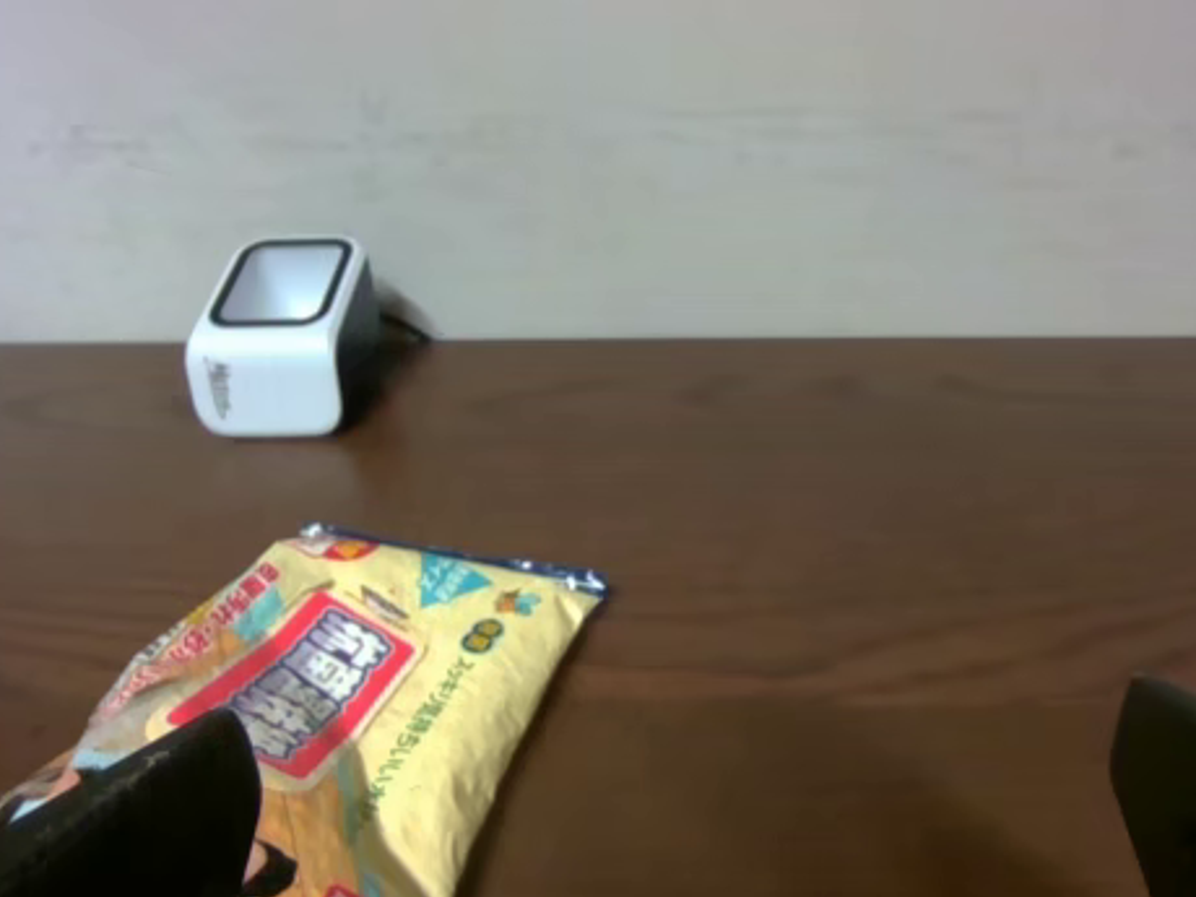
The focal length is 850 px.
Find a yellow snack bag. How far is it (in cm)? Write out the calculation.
Location: (378, 648)
Endpoints: (164, 637), (493, 799)
Size in pixels = sqrt((493 - 164)^2 + (799 - 637)^2) = 367 px
Actual size: about 11.5 cm
Depth = focal length * actual size / size in pixels = 850 * 11.5 / 367 = 26.6 cm
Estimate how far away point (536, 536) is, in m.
0.41
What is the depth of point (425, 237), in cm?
58.1
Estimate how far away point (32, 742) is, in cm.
30.5
